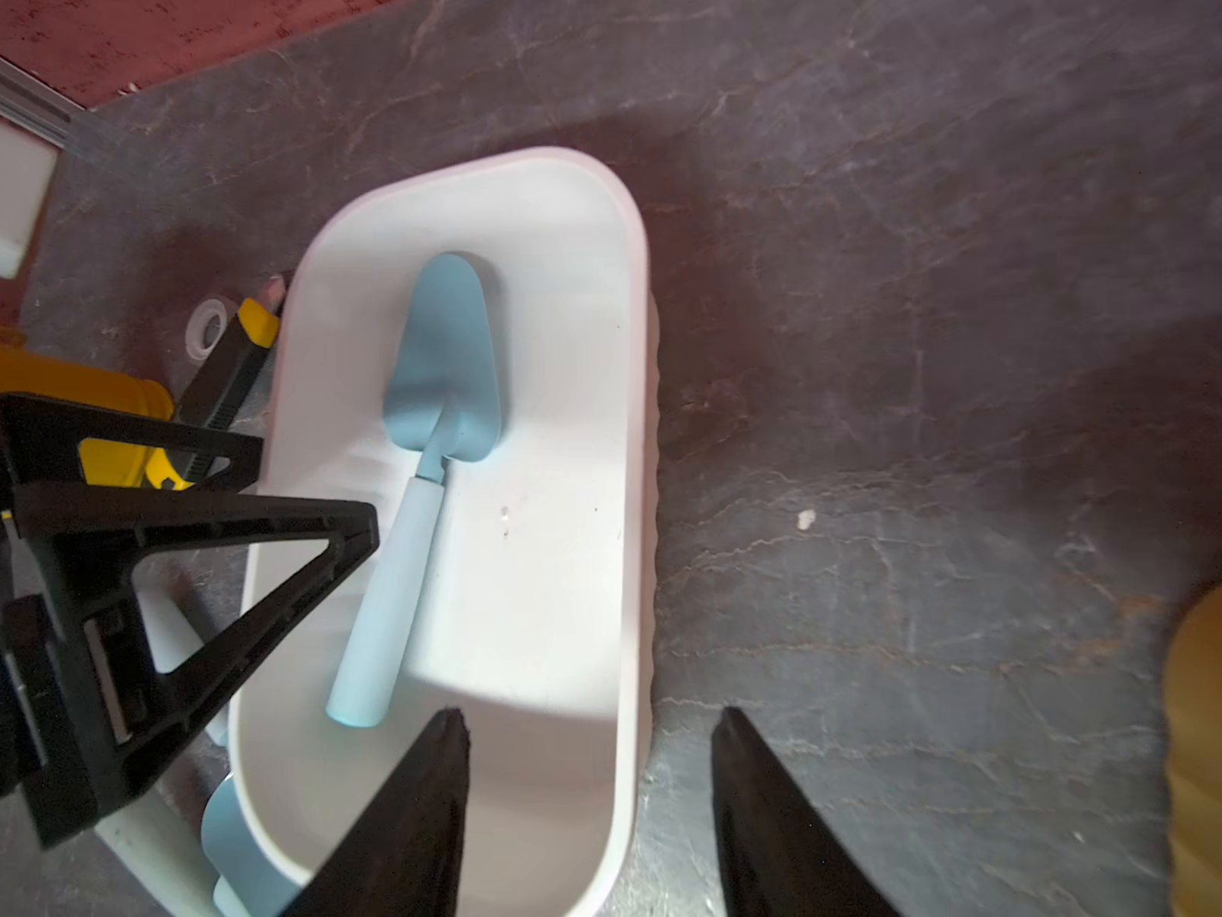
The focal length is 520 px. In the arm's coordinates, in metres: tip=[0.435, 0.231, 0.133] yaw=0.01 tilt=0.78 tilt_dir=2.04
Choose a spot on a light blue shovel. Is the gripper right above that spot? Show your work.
Light blue shovel: at (441, 405)
Going straight down, the gripper lands at: (703, 653)
Gap right in the image ≈ -0.113 m
Gap up in the image ≈ 0.099 m
Image right, in the arm's axes = (cos(yaw), sin(yaw)) = (cos(0.01), sin(0.01)) = (1.000, 0.010)
Image up, in the arm's axes = (-sin(yaw), cos(yaw)) = (-0.010, 1.000)
Move = gap right * image right + gap up * image up = -0.113 * (1.000, 0.010) + 0.099 * (-0.010, 1.000) = (-0.114, 0.098) m
Target = tip + move = (0.435, 0.231) + (-0.114, 0.098) = (0.321, 0.329) m
Distance to move = sqrt((-0.114)^2 + 0.098^2) = 0.150 m
Lined up (within 0.02 m)? 0.150 >= 0.02, so no
